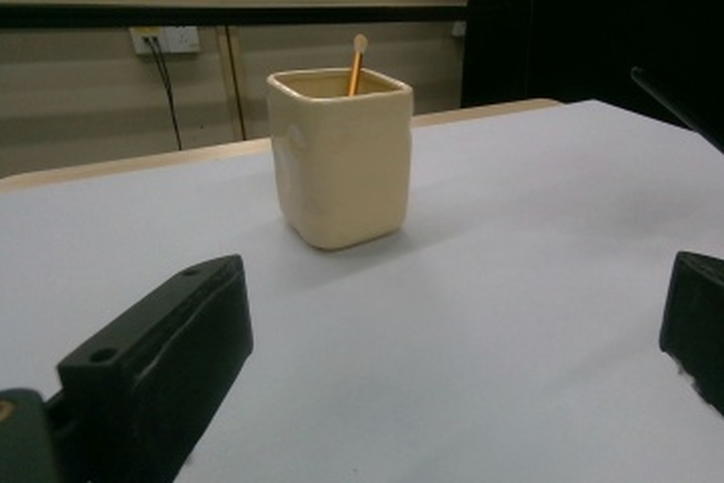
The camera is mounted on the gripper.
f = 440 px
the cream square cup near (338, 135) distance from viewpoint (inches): 10
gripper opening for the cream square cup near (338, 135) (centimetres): 10
